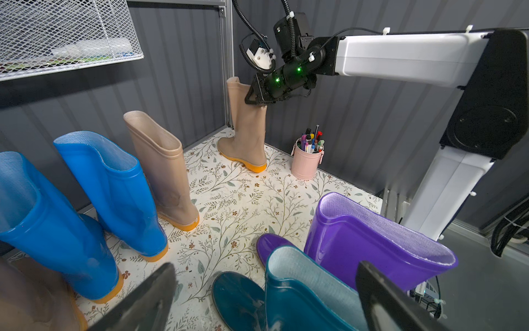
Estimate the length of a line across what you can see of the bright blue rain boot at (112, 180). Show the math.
Actual span ≈ 29.0 cm
Edge pixels: (83, 131), (159, 259)
Span in the image = √((159 − 83)² + (259 − 131)²) = 149 px
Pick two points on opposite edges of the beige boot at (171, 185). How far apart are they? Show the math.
Actual span ≈ 28.6 cm
Edge pixels: (146, 114), (188, 230)
Span in the image = √((188 − 146)² + (230 − 114)²) = 123 px
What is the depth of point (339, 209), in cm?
25.1
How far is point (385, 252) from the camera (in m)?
0.232
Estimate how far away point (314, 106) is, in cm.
67.2
